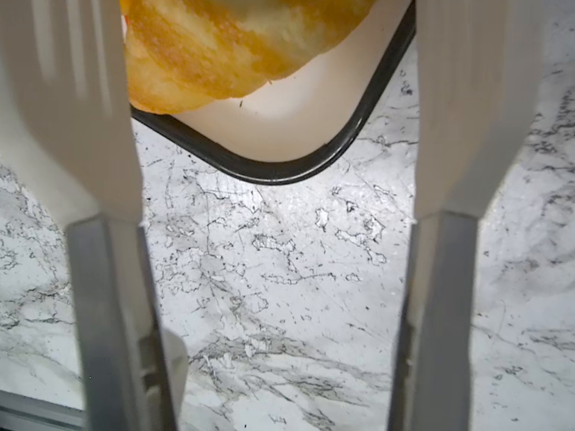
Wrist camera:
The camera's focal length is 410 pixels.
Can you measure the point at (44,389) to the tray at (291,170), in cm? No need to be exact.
Roughly 29 centimeters.
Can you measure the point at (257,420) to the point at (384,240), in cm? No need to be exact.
Roughly 15 centimeters.
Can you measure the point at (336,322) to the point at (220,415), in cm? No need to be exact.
Roughly 12 centimeters.
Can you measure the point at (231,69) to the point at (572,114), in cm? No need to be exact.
Roughly 12 centimeters.
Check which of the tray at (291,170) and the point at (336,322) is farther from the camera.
The point at (336,322).
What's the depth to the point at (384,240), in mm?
It's about 181 millimeters away.
